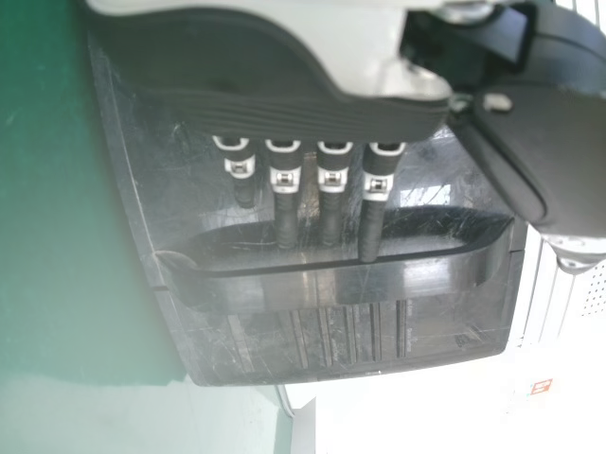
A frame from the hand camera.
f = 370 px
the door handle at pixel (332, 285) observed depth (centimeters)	18.4
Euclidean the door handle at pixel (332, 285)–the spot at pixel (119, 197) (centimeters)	14.5
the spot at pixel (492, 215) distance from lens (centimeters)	20.5
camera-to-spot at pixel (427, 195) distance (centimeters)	20.3
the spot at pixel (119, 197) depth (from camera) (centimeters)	21.7
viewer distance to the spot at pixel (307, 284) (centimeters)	18.3
